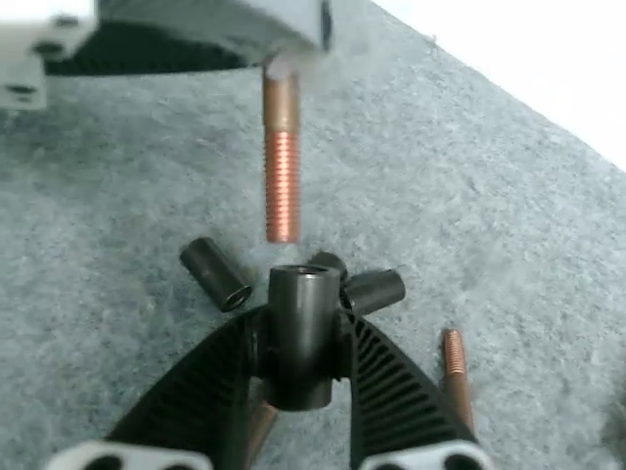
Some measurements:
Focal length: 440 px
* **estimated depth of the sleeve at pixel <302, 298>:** 115 millimeters
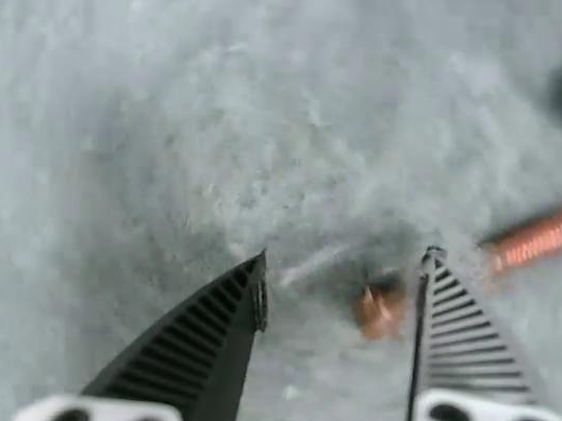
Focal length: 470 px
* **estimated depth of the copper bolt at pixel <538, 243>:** 143 millimeters
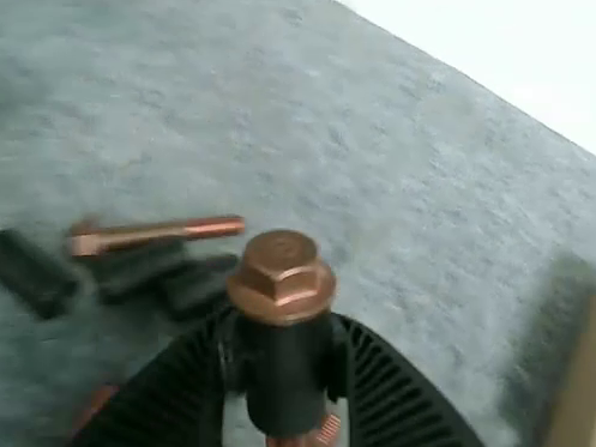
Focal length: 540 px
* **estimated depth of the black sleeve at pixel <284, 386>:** 114 millimeters
